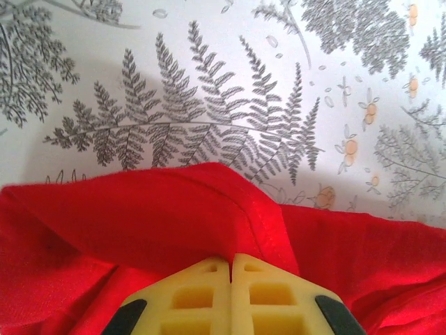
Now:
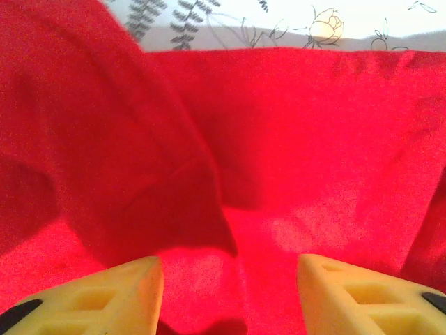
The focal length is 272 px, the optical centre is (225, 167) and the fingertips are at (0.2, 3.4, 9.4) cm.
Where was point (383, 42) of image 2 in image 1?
[353, 210]
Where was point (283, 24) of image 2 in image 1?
[302, 194]
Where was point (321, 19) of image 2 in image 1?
[323, 192]
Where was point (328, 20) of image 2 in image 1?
[327, 194]
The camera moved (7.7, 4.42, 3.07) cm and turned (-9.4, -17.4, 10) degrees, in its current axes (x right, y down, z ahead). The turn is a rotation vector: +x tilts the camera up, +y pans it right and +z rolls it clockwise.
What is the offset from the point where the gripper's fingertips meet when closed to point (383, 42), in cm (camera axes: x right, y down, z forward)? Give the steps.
Match in image 1: (353, 210)
Lens distortion: small
Without the rotation = (353, 210) rotated by (9.4, 17.4, -10) degrees = (477, 133)
Parallax in x = 477 - 383 = 94 px
Pixels from centre = 477 - 225 = 252 px
Depth = (focal length · move right - pixels from centre · move ahead) / parallax = (272 · 7.7 - 252 · 3.07) / 94 = (2094.4 - 773.64) / 94 = 1320.76 / 94 = 14.1 cm
Right of the camera ≈ 8.4 cm
Down from the camera ≈ -6.5 cm
From the fingertips = (right, down, depth) - fingertips = (8.4, -6.5, 14.1) - (0.2, 3.4, 9.4) = (8.2, -9.9, 4.7) cm
Between the fingers? no
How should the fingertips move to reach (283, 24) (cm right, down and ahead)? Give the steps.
Match in image 1: (302, 194)
Lens distortion: small
Without the rotation = (302, 194) rotated by (9.4, 17.4, -10) degrees = (403, 126)
Parallax in x = 403 - 283 = 120 px
Pixels from centre = 403 - 225 = 178 px
Depth = (focal length · move right - pixels from centre · move ahead) / parallax = (272 · 7.7 - 178 · 3.07) / 120 = (2094.4 - 546.46) / 120 = 1547.94 / 120 = 12.9 cm
Right of the camera = (x - centre x) · depth / focal length = (283 - 225) · 12.9 / 272 = 2.8 cm
Down from the camera = (y - centre y) · depth / focal length = (24 - 167) · 12.9 / 272 = -6.8 cm
From the fingertips = (right, down, depth) - fingertips = (2.8, -6.8, 12.9) - (0.2, 3.4, 9.4) = (2.6, -10.2, 3.5) cm
Between the fingers? no
